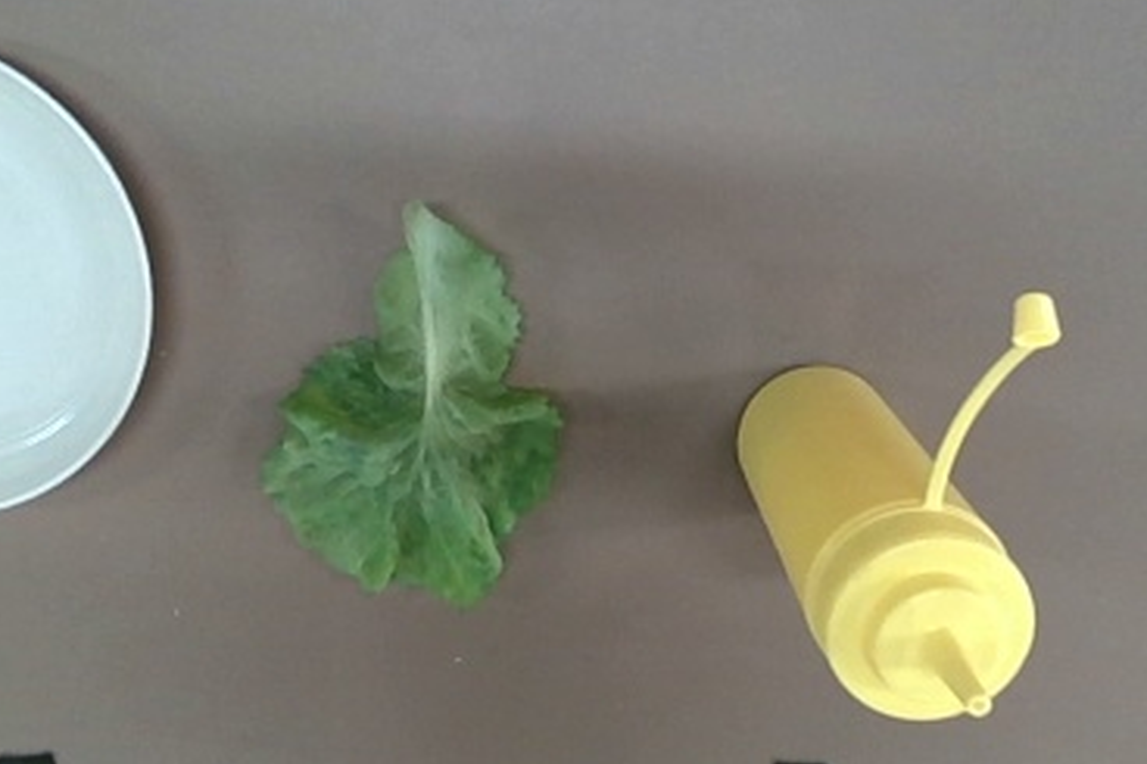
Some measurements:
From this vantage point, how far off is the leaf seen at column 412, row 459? 49.5 centimeters
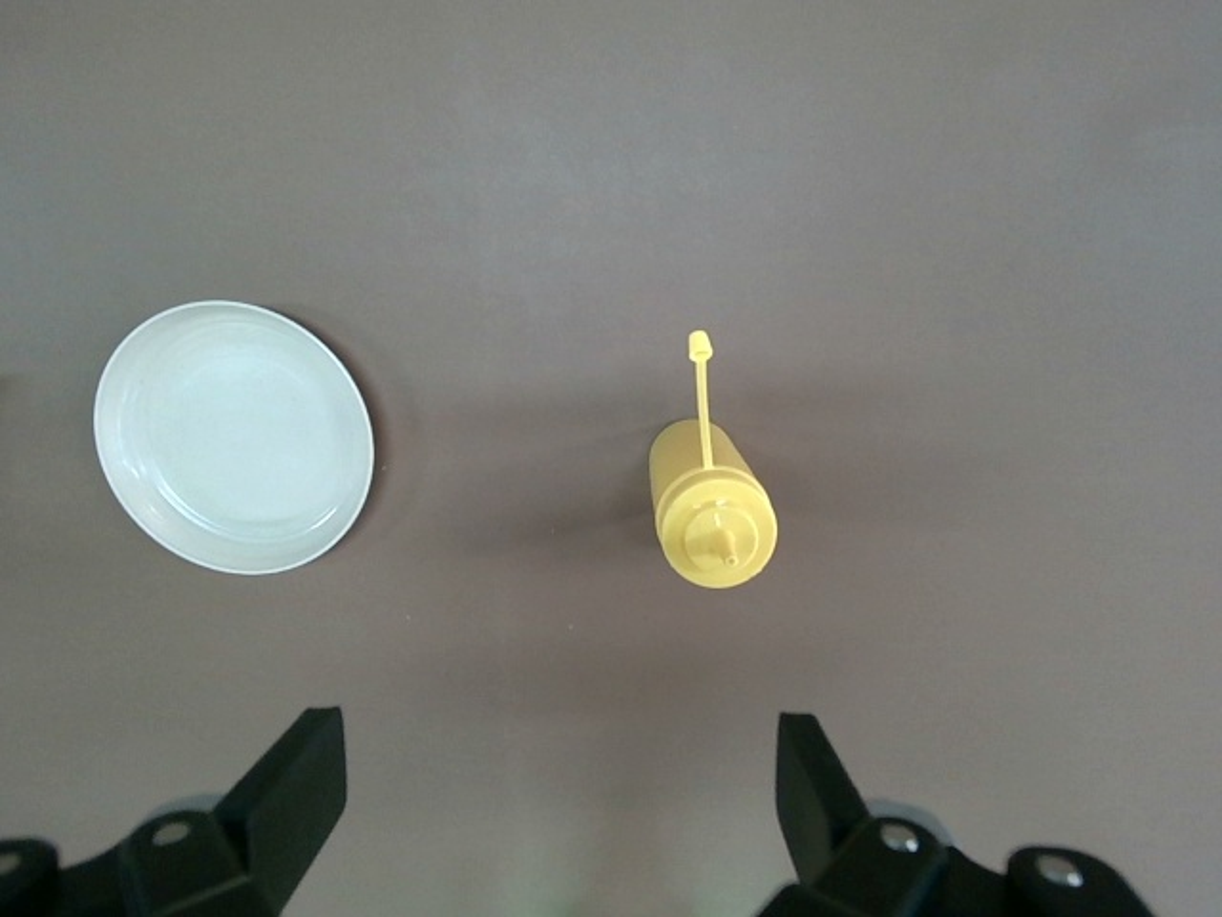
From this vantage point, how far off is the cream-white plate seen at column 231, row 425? 53.6 centimeters
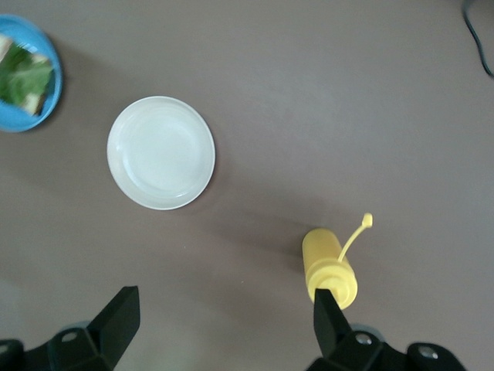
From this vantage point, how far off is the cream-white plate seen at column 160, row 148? 54.1 centimeters
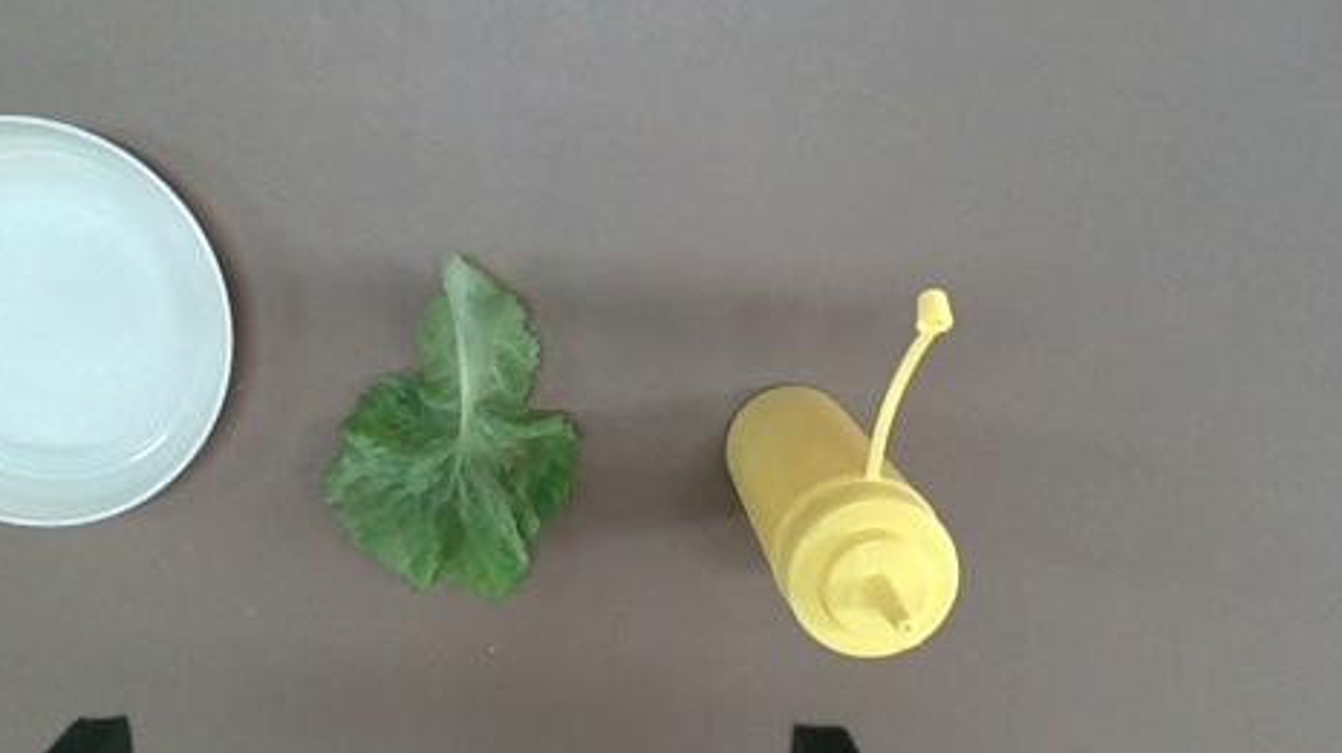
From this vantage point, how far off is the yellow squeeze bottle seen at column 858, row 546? 38.6 centimeters
